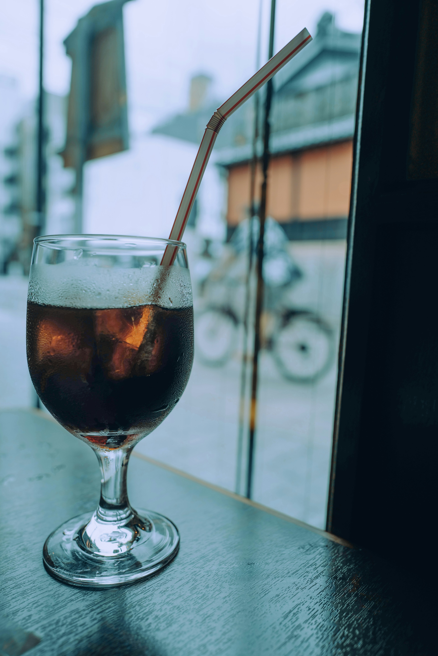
the wine glass at (108, 384) depth estimate (m) = 0.258
camera depth of the bendy drinking straw at (216, 128) (m) = 0.267
the point at (392, 289) depth estimate (m) = 0.278
the point at (433, 547) depth (from camera) (m) = 0.276
the wine glass at (108, 384) to the bendy drinking straw at (216, 128) dist (m) = 0.126
range the point at (358, 434) to the point at (433, 547) (m) = 0.062
estimated depth of the point at (365, 404) (m) = 0.285
the point at (358, 434) distance from viewpoint (m) = 0.286
